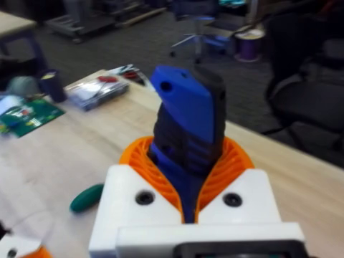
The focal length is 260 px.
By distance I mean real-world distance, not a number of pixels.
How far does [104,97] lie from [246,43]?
2367 millimetres

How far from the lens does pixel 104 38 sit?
375.8cm

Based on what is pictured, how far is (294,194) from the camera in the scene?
569 millimetres

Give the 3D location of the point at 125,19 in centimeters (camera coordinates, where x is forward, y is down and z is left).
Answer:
(417.9, -174.5, 74.6)

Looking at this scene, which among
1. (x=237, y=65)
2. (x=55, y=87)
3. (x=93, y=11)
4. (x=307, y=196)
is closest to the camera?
(x=307, y=196)

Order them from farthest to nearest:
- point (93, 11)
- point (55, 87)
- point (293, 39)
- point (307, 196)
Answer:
point (93, 11) → point (293, 39) → point (55, 87) → point (307, 196)

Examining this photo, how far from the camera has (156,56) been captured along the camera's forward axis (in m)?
3.184

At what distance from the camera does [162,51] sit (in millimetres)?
3269

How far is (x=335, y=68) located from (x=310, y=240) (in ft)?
8.744

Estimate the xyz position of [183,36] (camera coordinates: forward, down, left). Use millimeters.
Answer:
(3635, -1297, -166)

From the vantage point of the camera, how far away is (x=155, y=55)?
3.205 m

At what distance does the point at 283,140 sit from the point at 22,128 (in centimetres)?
168.4

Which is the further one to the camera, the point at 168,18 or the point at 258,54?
the point at 168,18

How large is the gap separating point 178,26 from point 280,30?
281.5 cm

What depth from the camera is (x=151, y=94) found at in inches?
36.52

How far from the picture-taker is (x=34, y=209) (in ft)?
1.956

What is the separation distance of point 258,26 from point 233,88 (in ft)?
3.485

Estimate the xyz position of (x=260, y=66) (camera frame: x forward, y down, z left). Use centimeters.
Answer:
(284.4, -69.2, -97.5)

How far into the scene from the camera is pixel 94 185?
1.951ft

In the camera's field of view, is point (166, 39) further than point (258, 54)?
Yes

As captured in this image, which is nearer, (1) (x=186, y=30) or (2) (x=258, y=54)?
(2) (x=258, y=54)

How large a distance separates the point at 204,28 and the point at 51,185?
3.053 m

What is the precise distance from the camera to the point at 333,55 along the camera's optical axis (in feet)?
5.733
